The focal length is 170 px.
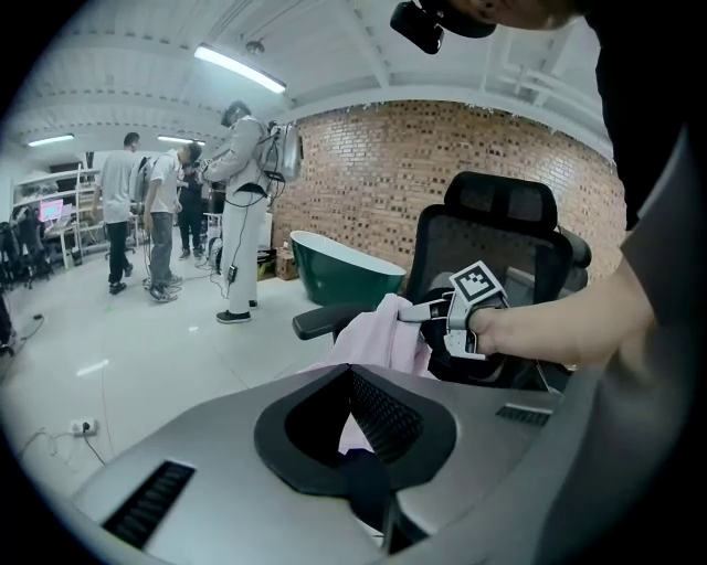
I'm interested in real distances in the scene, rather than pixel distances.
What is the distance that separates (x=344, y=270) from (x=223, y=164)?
1.17 m

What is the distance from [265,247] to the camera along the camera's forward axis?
219.3 cm

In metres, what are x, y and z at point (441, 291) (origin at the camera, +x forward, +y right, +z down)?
(0.481, 0.273, 0.032)

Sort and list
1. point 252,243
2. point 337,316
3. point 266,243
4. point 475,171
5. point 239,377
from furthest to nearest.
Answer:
1. point 266,243
2. point 475,171
3. point 252,243
4. point 239,377
5. point 337,316

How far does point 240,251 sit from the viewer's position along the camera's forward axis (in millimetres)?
1018

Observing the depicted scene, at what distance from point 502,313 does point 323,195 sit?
89.78 inches

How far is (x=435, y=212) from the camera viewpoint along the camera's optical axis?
0.55 meters

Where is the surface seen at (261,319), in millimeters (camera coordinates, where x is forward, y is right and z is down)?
(1298, -784, 324)

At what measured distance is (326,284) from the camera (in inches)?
61.41

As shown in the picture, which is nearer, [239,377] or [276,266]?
[239,377]

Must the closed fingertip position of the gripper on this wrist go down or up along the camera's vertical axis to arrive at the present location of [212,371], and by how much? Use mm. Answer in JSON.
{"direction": "down", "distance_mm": 475}

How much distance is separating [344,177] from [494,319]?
7.124ft

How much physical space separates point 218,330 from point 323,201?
6.154 feet

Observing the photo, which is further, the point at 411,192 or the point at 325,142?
the point at 325,142

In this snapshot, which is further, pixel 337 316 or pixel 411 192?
pixel 411 192

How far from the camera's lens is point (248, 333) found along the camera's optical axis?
43.54 inches

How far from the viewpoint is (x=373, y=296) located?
1.51 metres

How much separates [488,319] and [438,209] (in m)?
0.47

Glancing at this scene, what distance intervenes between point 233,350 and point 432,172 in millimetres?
2335

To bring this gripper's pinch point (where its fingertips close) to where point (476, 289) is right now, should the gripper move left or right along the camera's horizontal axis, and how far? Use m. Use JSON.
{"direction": "right", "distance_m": 0.184}

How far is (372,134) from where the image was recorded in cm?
158.8

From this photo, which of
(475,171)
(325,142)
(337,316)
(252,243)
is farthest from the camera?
(325,142)

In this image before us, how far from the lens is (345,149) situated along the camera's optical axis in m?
1.77

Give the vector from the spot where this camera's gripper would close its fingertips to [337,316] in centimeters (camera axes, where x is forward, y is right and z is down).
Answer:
(32.0, -4.9, 3.7)

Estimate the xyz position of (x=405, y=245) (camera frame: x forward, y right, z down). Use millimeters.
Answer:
(1753, 575, -396)

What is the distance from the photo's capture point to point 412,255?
174.9cm

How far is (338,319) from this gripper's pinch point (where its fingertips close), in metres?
0.32
